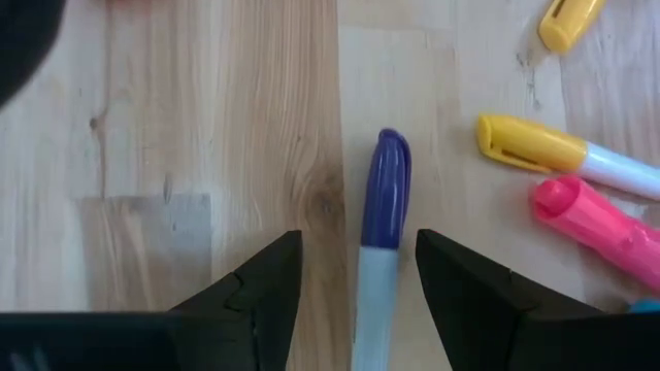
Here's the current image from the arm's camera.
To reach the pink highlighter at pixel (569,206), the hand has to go right.
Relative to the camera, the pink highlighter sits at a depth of 107 mm.
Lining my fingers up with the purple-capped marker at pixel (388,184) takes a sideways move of 7 mm to the right.
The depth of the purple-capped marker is 104 mm.
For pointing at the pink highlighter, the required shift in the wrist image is up.
